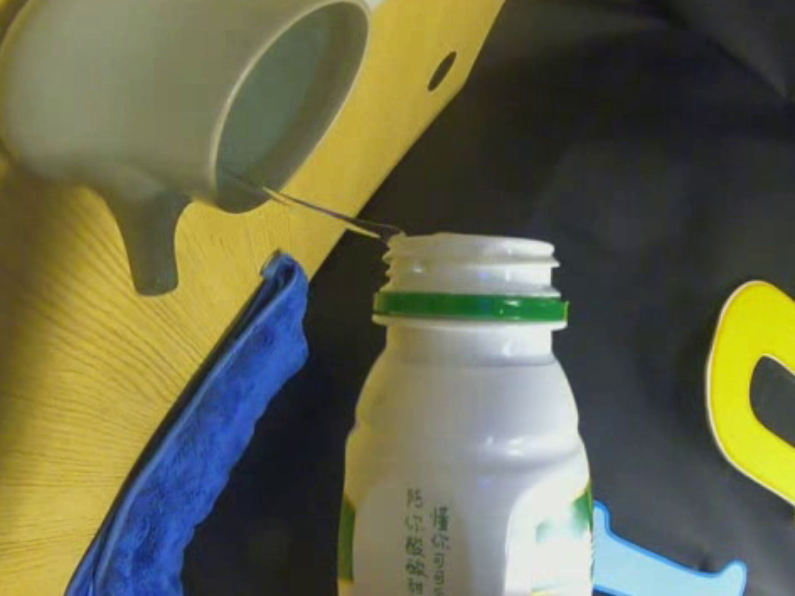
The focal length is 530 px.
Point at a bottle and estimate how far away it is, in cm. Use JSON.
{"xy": [470, 490], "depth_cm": 8.4}
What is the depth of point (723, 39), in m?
0.423
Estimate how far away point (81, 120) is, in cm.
7.3
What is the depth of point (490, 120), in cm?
56.4
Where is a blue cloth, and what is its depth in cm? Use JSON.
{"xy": [125, 583], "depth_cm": 31.0}
